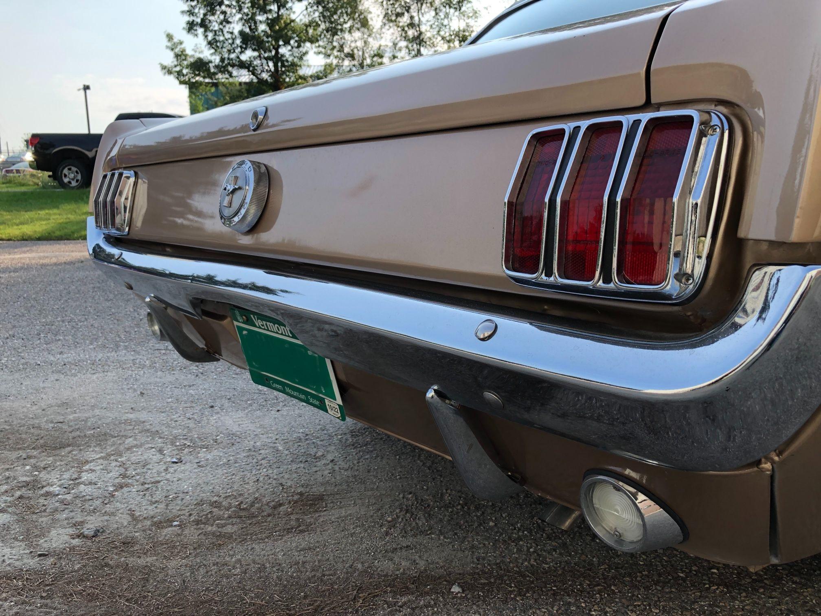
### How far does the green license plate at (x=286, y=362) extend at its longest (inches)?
10.8 inches

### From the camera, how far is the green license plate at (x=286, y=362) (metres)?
1.842 metres

